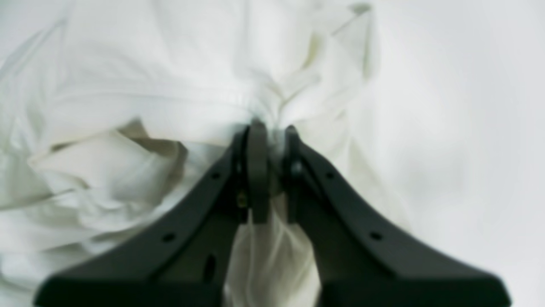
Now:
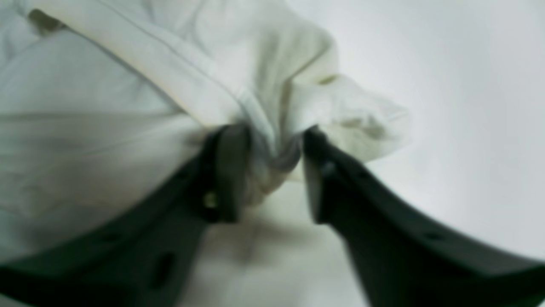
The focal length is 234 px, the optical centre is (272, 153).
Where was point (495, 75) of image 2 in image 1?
out of view
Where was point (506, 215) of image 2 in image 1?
out of view
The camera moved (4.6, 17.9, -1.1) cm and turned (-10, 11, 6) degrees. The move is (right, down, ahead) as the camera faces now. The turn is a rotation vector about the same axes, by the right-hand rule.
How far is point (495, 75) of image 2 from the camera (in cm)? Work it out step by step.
Match in image 1: out of view, so can't triangulate
Depth ≈ 17.8 cm
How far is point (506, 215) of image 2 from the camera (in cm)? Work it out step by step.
Match in image 1: out of view, so can't triangulate
Depth ≈ 17.4 cm
